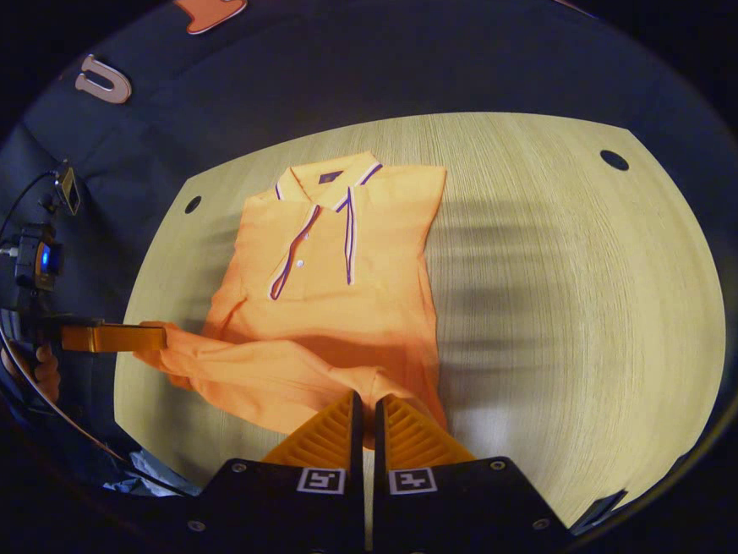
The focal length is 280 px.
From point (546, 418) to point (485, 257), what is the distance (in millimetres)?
191

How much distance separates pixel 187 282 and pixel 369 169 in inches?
13.92

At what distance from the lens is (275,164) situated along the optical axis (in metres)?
0.457

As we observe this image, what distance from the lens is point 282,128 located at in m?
0.451

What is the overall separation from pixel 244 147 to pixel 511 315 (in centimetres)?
61.8

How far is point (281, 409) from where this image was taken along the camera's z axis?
0.199m

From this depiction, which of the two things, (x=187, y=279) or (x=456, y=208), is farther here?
(x=187, y=279)

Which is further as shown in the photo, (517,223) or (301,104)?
(301,104)

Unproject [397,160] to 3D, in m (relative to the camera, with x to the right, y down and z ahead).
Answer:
(0.043, -0.195, 0.364)

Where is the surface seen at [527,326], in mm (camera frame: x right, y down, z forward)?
(147, 51, 216)

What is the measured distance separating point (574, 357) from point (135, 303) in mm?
732

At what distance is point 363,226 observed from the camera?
1.025ft

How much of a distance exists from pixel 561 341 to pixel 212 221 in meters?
0.557

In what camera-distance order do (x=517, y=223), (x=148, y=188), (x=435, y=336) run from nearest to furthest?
(x=435, y=336) < (x=517, y=223) < (x=148, y=188)

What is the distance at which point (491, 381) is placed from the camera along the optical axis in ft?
0.672

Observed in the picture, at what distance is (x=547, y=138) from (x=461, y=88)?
16.9 centimetres

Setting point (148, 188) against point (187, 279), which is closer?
point (187, 279)

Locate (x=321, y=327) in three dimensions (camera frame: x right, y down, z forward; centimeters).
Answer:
(-4.8, 5.9, 26.9)

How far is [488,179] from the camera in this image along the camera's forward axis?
30.4 cm

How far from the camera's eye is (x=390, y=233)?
0.972 ft

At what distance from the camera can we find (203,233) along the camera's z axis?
0.427m

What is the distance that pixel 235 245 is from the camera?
359mm

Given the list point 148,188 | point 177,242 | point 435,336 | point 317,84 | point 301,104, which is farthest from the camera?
point 148,188
